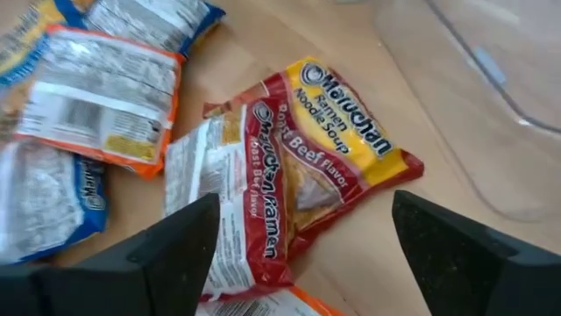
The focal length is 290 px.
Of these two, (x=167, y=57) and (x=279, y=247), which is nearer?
(x=279, y=247)

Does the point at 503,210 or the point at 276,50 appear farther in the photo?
the point at 276,50

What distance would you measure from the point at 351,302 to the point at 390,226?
5.7cm

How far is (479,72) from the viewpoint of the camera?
229 millimetres

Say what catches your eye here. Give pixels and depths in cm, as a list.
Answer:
- red roast-beef packets (325, 167): 18.6 cm

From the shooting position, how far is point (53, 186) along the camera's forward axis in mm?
222

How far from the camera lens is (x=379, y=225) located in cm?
20.2

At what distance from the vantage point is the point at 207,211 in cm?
9.0

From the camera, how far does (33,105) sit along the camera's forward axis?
0.730ft

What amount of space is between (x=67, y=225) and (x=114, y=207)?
37 millimetres

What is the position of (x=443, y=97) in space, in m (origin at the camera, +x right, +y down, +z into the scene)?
(0.131, -0.049, 0.227)

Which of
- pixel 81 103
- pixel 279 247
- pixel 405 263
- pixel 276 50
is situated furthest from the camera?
pixel 276 50

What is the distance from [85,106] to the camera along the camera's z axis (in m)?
0.226

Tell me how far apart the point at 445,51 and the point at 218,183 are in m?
0.219

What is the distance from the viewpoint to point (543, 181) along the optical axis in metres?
0.191

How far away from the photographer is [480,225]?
75mm

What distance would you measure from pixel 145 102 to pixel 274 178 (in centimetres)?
14.3

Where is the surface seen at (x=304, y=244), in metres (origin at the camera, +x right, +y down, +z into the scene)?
(0.017, 0.057, 0.192)
